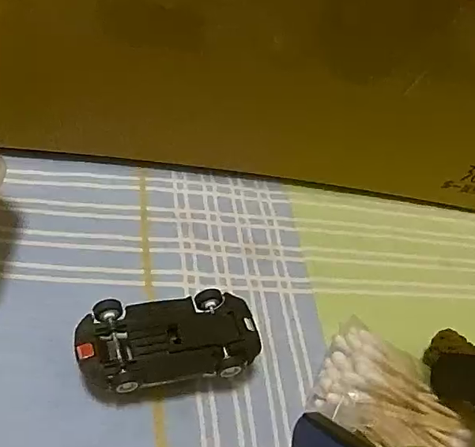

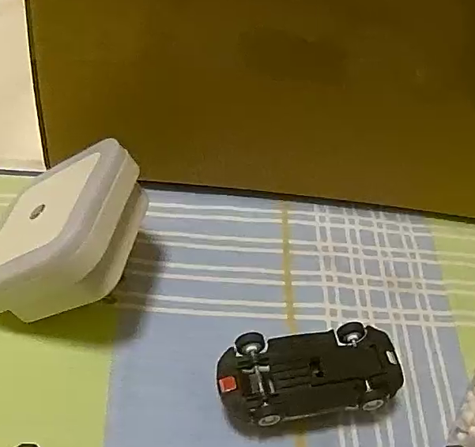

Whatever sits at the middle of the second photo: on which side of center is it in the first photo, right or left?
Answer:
Left
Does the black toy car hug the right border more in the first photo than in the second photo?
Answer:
No
